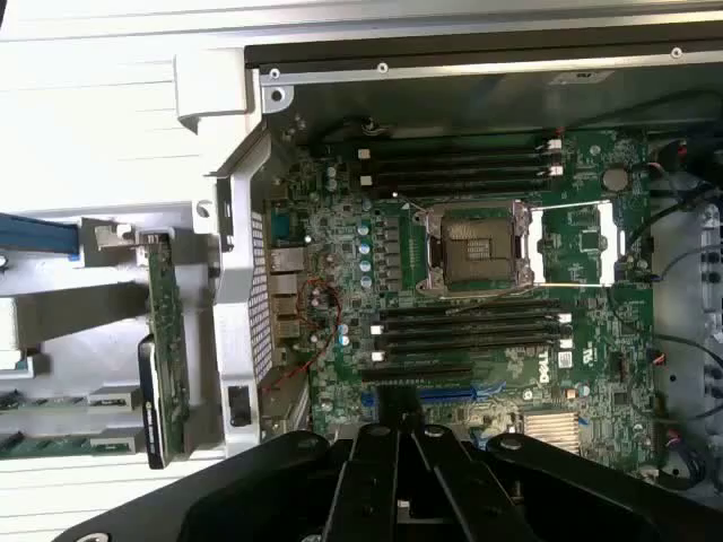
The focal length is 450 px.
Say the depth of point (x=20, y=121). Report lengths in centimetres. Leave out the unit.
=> 37.2
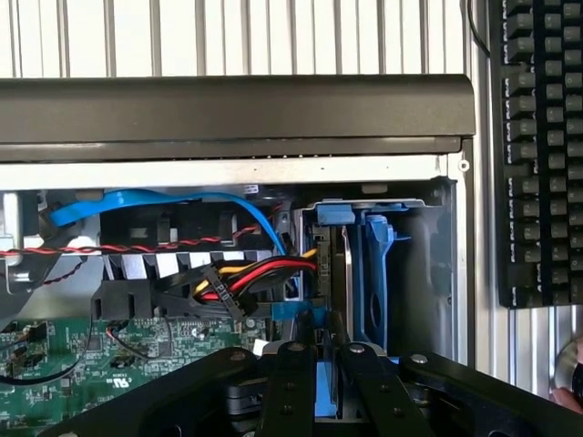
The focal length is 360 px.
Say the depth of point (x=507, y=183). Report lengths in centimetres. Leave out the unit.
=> 30.7
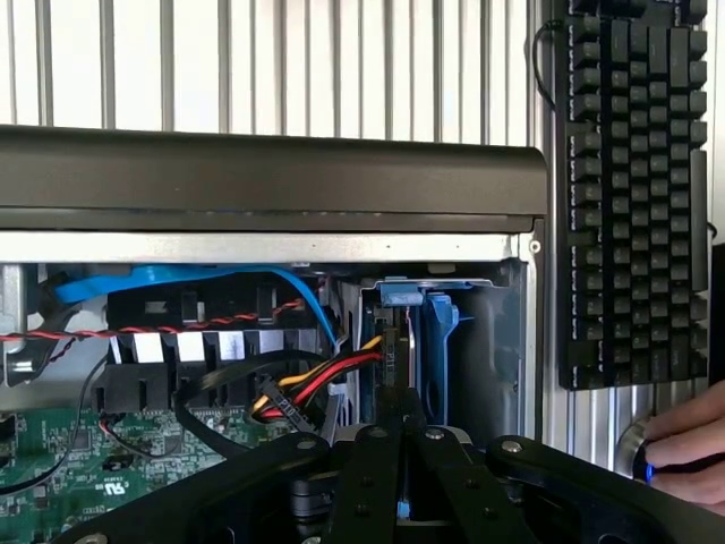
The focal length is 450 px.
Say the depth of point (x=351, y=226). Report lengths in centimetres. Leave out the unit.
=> 16.9
